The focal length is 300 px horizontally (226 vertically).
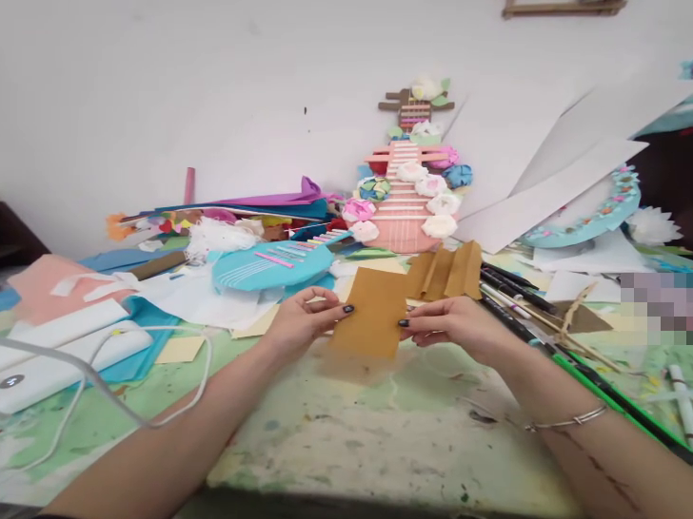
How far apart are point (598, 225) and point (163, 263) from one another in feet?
2.774

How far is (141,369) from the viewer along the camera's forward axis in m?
0.385

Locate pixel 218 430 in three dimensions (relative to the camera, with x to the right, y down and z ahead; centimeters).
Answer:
(-11.4, 20.3, 26.5)

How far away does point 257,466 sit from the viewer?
261mm

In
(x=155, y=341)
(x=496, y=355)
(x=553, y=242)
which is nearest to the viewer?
(x=496, y=355)

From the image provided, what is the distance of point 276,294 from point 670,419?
509mm

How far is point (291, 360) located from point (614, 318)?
450 mm

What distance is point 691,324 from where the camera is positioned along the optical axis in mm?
384

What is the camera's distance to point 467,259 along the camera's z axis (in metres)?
0.556

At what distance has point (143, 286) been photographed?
544 millimetres

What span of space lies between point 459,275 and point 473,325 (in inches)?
9.50

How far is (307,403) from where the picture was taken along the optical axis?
0.315 metres

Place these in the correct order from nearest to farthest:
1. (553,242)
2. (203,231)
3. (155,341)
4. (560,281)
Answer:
(155,341)
(560,281)
(553,242)
(203,231)

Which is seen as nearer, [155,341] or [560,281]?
[155,341]

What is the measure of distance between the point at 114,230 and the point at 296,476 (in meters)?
0.913

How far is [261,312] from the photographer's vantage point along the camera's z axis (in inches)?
18.43

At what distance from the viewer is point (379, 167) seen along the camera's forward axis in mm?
728

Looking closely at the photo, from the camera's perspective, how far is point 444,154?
2.268 feet

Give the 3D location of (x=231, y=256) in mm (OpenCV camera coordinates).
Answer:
(-227, -7, 605)

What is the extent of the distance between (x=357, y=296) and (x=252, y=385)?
0.165 m

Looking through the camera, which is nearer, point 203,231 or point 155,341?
point 155,341

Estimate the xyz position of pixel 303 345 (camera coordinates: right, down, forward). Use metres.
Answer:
(-0.048, 0.129, 0.334)

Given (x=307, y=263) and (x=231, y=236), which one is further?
(x=231, y=236)
